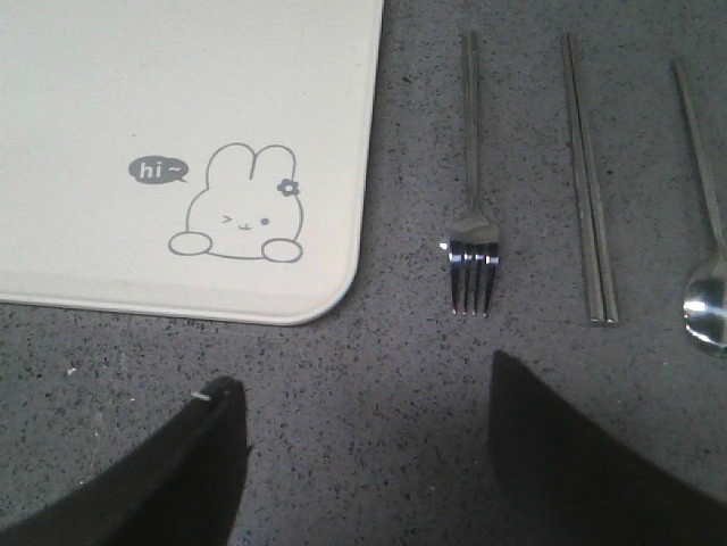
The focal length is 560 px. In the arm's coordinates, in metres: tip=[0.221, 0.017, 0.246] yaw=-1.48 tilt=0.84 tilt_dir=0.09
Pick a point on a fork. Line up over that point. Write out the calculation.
Fork: at (473, 233)
Where the gripper would land: (374, 486)
Offset right in the picture ≈ 0.053 m
Offset up in the picture ≈ 0.118 m
Picture right, in the arm's axes = (cos(yaw), sin(yaw)) = (cos(-1.48), sin(-1.48)) = (0.091, -0.996)
Picture up, in the arm's axes = (-sin(yaw), cos(yaw)) = (0.996, 0.091)
Move = offset right × picture right + offset up × picture up = 0.053 × (0.091, -0.996) + 0.118 × (0.996, 0.091) = (0.122, -0.042) m
Target = tip + move = (0.221, 0.017) + (0.122, -0.042) = (0.343, -0.025) m
Distance to move = √(0.122² + (-0.042)²) = 0.129 m
Lined up to begin with (within 0.02 m)? 0.129 ≥ 0.02, so no
